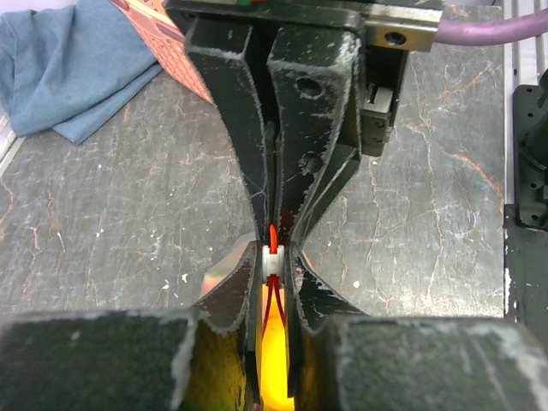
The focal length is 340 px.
Question: How far into the scene is point (45, 82), counting from the camera?
Answer: Measured from the camera, point (45, 82) is 20.0 inches away.

Question: How far is point (67, 26) from point (110, 324)?
Answer: Taking depth into account, point (67, 26) and point (110, 324) are 28.2 inches apart.

Question: Give me the range from the camera to point (219, 288).
Answer: From the viewpoint of this photo, point (219, 288) is 3.7 inches away.

Question: Point (171, 38) and point (59, 132): which of them is farther from the lens?
Answer: In this photo, of point (171, 38) and point (59, 132), the more distant one is point (59, 132).

Question: what depth is point (67, 26) at
Answer: The distance between the lens and point (67, 26) is 22.5 inches.

Question: How far into the scene is point (148, 34), counting from the camera?
Answer: The depth of point (148, 34) is 16.7 inches.

Question: what's the real distance point (45, 82) to point (219, 288)
Answer: distance from point (45, 82) to point (219, 288) is roughly 22.7 inches

Question: Give me the range from the camera to point (110, 324).
Answer: The estimated depth of point (110, 324) from the camera is 1.3 inches.

